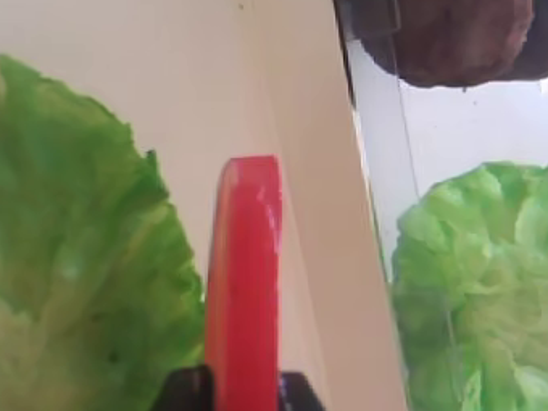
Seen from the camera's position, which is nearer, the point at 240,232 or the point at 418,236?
the point at 240,232

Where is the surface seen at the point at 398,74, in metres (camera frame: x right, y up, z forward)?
(0.039, 0.041, 0.253)

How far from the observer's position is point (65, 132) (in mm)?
167

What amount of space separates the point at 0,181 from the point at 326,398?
14.7 centimetres

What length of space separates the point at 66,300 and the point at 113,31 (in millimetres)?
74

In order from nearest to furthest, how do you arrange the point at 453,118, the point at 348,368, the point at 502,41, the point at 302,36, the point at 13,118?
the point at 13,118, the point at 502,41, the point at 302,36, the point at 348,368, the point at 453,118

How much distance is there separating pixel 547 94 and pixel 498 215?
0.162m

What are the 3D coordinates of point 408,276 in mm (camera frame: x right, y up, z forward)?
(48, -26, 287)

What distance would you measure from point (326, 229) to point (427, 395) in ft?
0.267

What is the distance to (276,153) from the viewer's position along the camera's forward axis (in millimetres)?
246

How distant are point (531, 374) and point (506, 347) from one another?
0.013 meters

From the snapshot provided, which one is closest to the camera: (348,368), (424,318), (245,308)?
(245,308)

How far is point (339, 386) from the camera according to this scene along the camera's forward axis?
0.864ft

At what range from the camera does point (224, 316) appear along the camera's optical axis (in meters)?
0.098

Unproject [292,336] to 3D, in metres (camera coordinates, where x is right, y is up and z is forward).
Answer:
(0.006, -0.042, 0.251)

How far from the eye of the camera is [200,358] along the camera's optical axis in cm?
19.5

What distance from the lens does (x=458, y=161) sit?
0.346m

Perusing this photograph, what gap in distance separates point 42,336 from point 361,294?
0.388 ft

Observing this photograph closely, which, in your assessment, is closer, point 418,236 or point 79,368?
point 79,368

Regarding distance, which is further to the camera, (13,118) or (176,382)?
(13,118)

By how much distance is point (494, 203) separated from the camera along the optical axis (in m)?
0.277

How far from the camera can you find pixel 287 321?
0.250 m

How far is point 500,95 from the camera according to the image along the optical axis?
376mm
